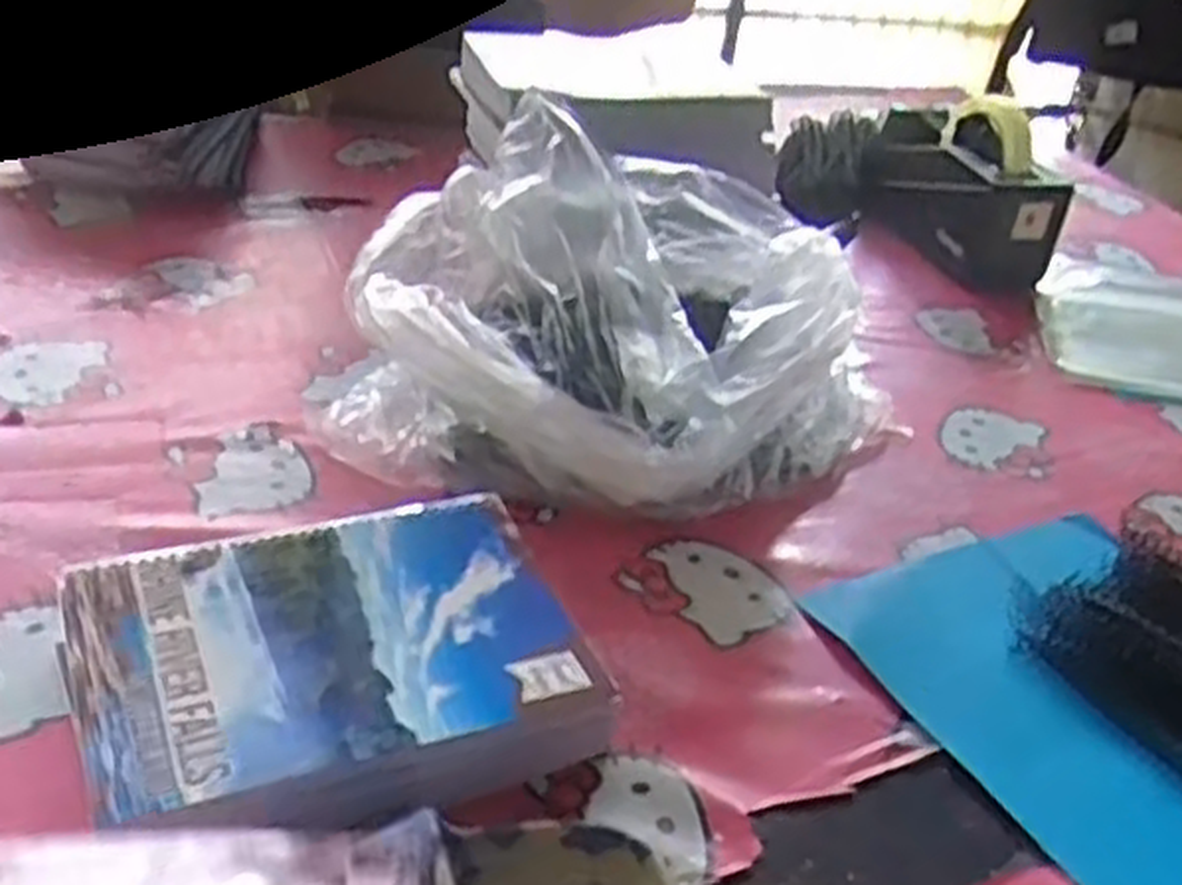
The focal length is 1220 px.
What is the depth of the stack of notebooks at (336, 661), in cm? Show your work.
Edges: (78, 744), (594, 654)
Real size ≈ 22.1 cm
Size in the image = √((594 - 78)² + (744 - 654)²) = 524 px
Distance from the camera = focal length × real size / size in the image = 1220 × 22.1 / 524 = 51.5 cm
